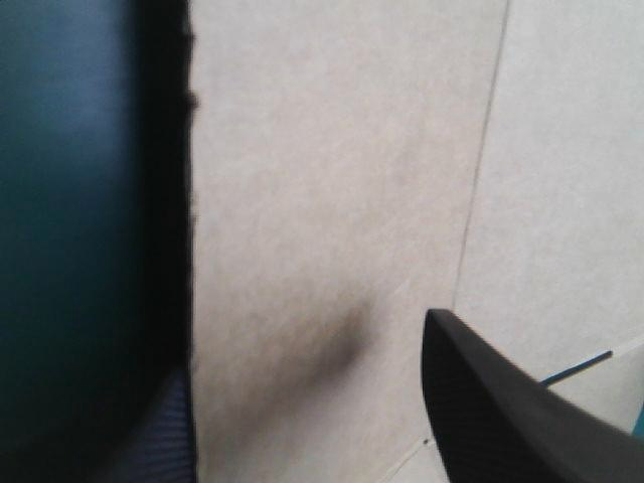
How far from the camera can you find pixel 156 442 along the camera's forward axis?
76mm

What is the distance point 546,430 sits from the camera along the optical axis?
0.229 feet

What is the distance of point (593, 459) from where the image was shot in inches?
2.44

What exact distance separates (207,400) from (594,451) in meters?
0.072

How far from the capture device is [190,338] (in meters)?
0.101

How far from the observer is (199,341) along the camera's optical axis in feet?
0.335

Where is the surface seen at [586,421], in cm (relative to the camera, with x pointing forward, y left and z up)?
(7.3, -3.9, -3.0)

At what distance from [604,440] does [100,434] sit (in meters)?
0.068

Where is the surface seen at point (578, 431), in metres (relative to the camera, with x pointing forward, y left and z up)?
(0.069, -0.036, -0.030)

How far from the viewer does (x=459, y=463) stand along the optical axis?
95 mm

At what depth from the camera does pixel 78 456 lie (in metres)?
0.064

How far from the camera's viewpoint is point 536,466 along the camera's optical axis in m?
0.063

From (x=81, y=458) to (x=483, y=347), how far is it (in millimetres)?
71

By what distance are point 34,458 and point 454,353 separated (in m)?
0.070

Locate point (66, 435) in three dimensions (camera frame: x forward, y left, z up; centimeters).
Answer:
(7.0, 3.5, -3.1)

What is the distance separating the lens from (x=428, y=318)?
4.43 inches
